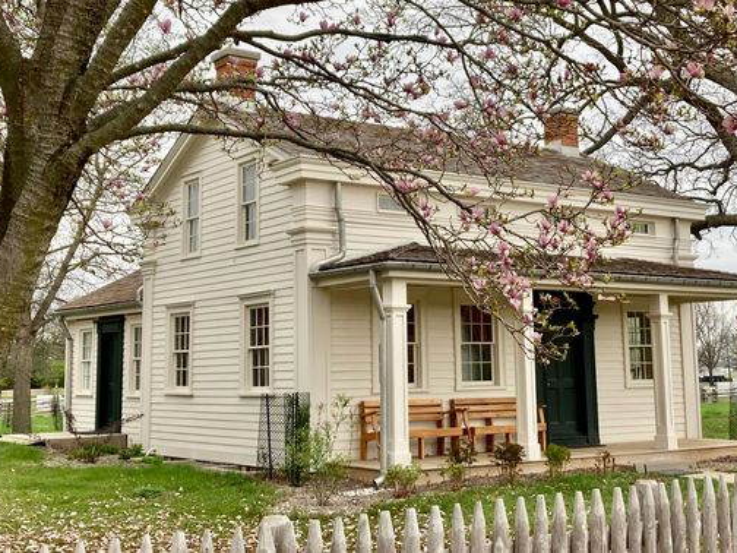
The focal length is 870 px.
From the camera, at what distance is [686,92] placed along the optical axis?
4.61 metres

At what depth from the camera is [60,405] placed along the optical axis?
30.8 metres

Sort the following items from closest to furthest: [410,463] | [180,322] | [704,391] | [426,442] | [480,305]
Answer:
[480,305]
[410,463]
[426,442]
[180,322]
[704,391]

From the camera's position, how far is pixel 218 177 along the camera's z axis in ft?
57.4

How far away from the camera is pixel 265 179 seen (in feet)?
52.0

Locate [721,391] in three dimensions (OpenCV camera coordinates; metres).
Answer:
(16.99, 5.52, 41.89)

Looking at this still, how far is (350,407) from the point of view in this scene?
14.7m

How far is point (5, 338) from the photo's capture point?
3.89m

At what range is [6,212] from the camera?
433 centimetres

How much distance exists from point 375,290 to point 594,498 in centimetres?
830

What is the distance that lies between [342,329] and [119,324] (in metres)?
8.90

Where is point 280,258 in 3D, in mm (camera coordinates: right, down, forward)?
(-1560, -322, 15438)

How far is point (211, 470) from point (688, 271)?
10.0 m

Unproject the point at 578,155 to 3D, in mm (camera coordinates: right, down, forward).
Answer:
(5351, -3076, 22244)

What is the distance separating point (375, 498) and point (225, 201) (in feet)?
24.9

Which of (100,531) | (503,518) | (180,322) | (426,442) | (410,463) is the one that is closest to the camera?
(503,518)

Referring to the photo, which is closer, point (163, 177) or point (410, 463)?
point (410, 463)

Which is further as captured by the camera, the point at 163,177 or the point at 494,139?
the point at 163,177

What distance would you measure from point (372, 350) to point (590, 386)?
4985 millimetres

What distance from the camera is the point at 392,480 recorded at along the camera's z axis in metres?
12.1

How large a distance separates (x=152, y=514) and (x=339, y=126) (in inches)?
228

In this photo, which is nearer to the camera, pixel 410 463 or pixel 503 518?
pixel 503 518

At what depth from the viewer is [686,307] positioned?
1916 cm
